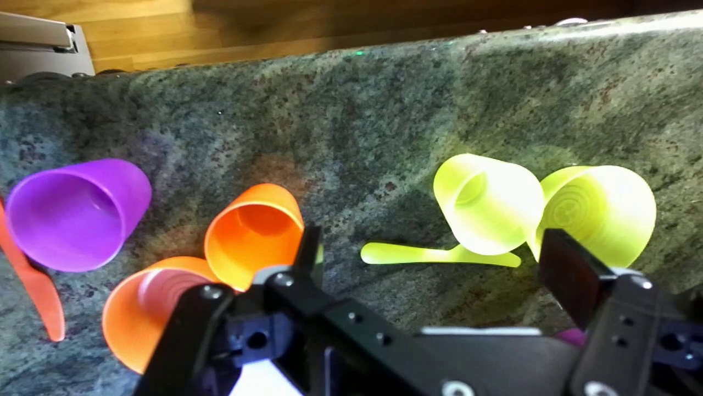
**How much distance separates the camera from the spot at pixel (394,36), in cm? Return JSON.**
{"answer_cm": 119.3}

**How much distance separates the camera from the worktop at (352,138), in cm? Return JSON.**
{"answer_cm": 37.4}

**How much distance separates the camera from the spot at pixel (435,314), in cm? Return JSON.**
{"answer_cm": 44.6}

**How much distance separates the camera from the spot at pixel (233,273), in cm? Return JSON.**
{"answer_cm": 32.5}

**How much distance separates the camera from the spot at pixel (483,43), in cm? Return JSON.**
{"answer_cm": 36.2}

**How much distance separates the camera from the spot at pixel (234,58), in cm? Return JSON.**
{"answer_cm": 117.3}

